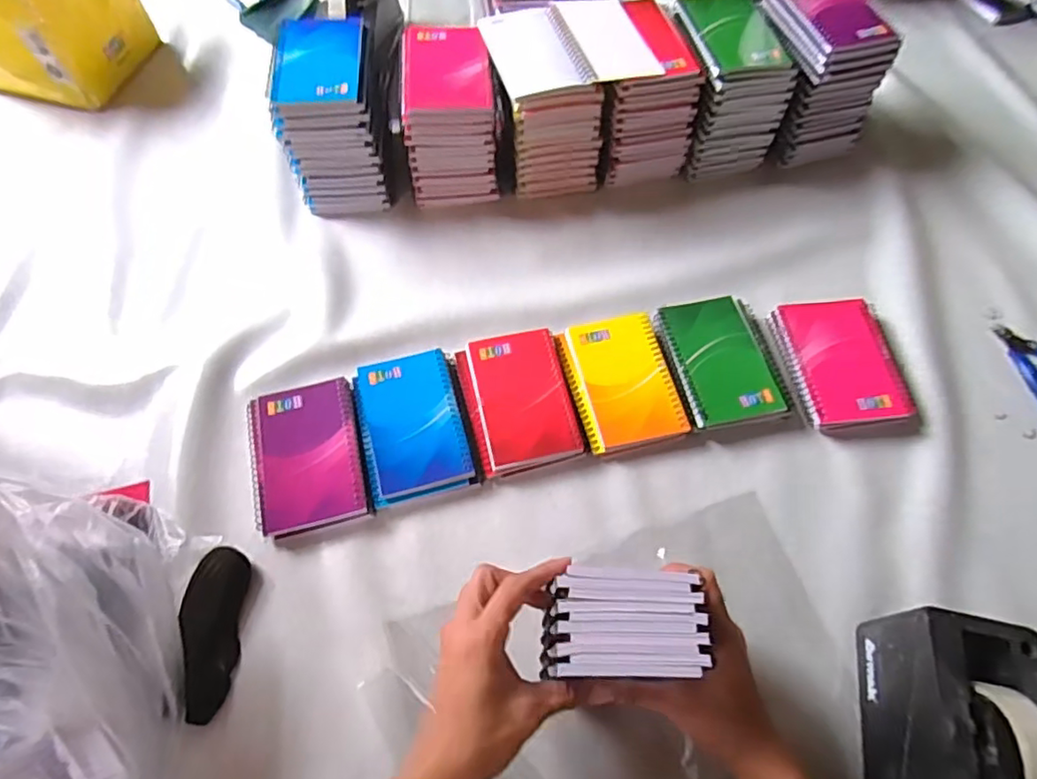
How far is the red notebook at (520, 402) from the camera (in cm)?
56.0
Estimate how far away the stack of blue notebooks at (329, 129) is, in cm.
65.1
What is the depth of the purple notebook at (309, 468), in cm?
53.0
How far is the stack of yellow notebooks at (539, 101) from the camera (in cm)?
66.3
